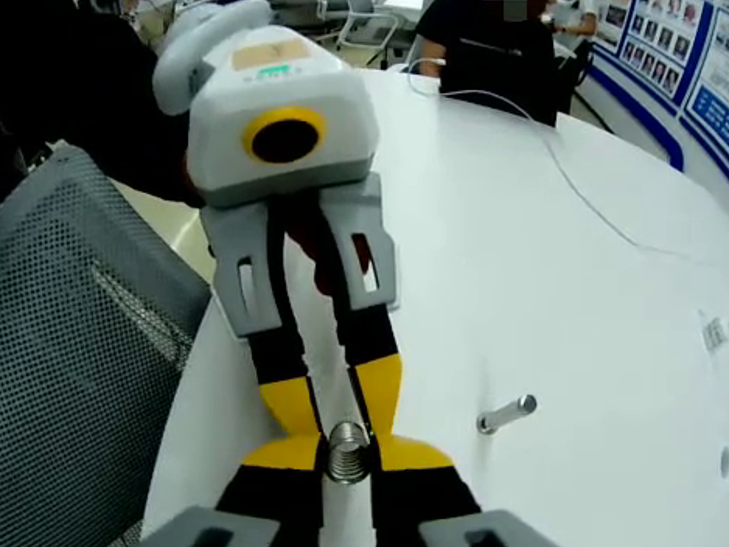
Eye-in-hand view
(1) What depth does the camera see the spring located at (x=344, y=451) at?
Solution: ~4.2 in.
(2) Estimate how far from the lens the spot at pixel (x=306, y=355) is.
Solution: ~8.7 in.
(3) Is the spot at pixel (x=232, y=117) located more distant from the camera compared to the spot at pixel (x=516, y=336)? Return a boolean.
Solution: False
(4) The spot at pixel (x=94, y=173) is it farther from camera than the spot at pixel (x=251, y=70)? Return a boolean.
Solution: True
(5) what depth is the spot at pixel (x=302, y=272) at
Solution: ~10.4 in.
